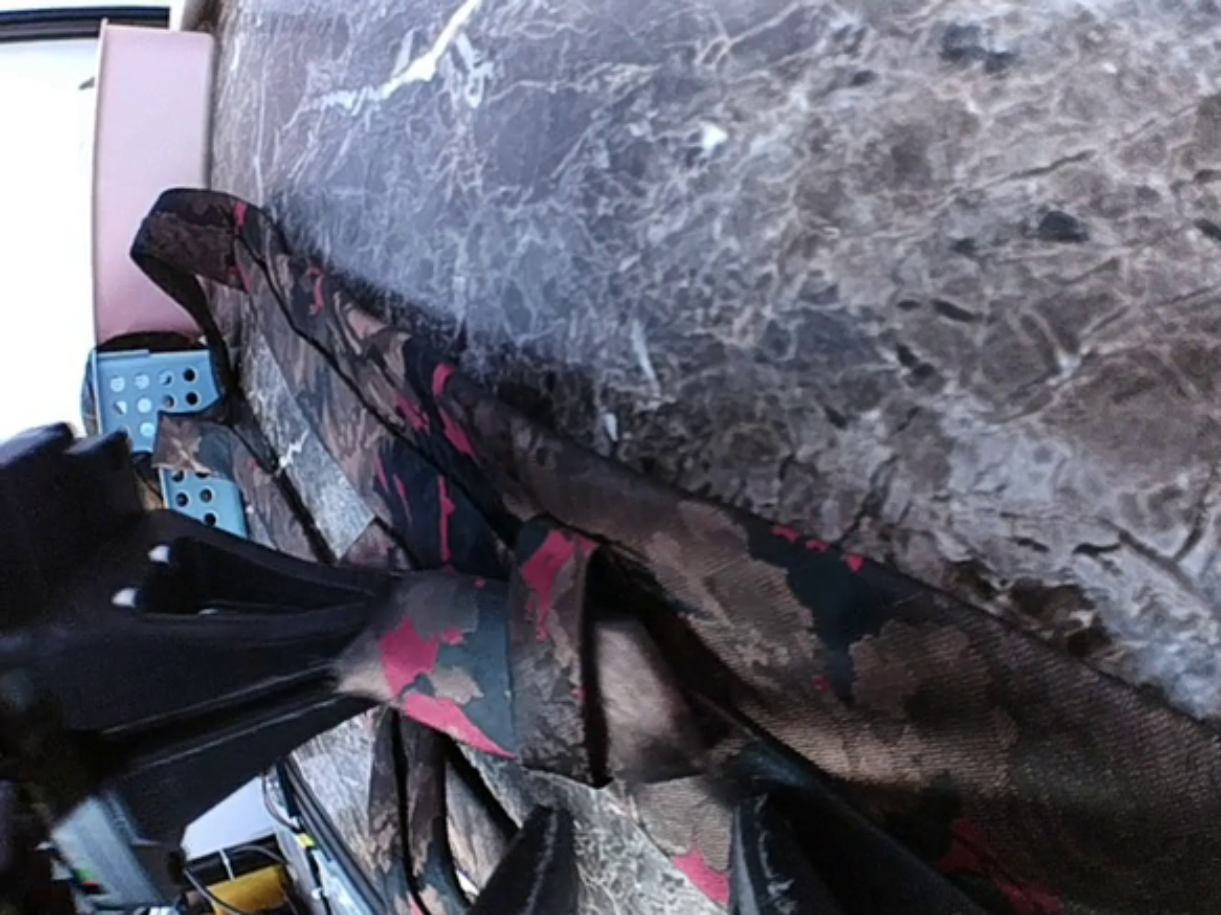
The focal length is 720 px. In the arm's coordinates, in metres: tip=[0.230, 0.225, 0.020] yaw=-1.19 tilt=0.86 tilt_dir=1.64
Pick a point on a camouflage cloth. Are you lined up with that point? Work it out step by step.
Camouflage cloth: pixel (612, 604)
Going straight down, the gripper lands at: (680, 816)
Error right in the picture ≈ -0.012 m
Error up in the picture ≈ 0.031 m
Picture right, in the arm's axes = (cos(yaw), sin(yaw)) = (cos(-1.19), sin(-1.19)) = (0.372, -0.928)
Picture up, in the arm's axes = (-sin(yaw), cos(yaw)) = (0.928, 0.372)
Move = error right * picture right + error up * picture up = -0.012 * (0.372, -0.928) + 0.031 * (0.928, 0.372) = (0.024, 0.023) m
Goal = tip + move = (0.230, 0.225) + (0.024, 0.023) = (0.254, 0.248) m
Distance to move = sqrt(0.024^2 + 0.023^2) = 0.033 m
Lined up (within 0.02 m)? 0.033 >= 0.02, so no
